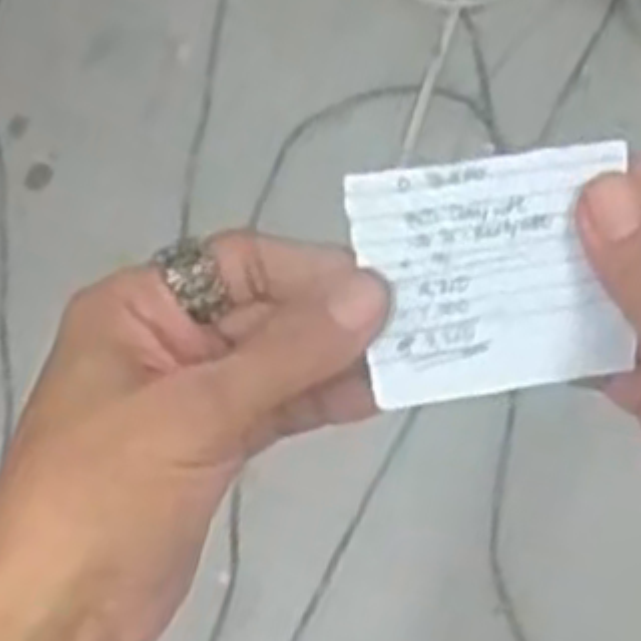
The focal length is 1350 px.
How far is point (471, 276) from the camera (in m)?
0.384
